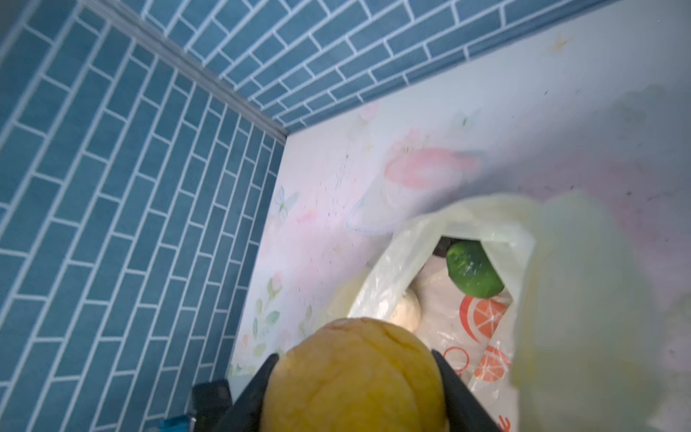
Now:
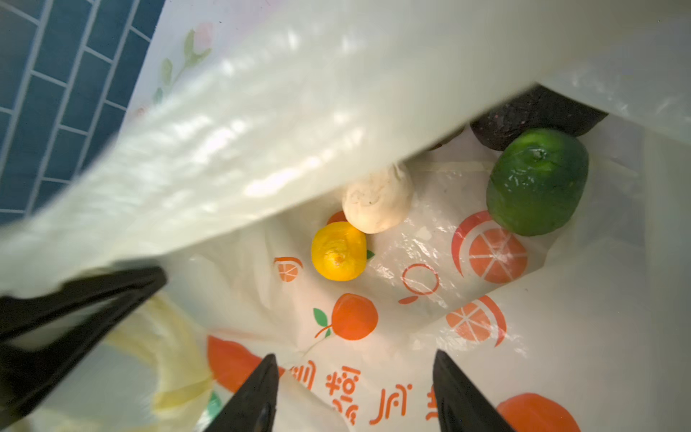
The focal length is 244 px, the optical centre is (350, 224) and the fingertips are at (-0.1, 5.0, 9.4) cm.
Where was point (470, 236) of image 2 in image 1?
[470, 313]
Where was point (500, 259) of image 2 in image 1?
[494, 319]
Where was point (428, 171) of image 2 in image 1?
[425, 284]
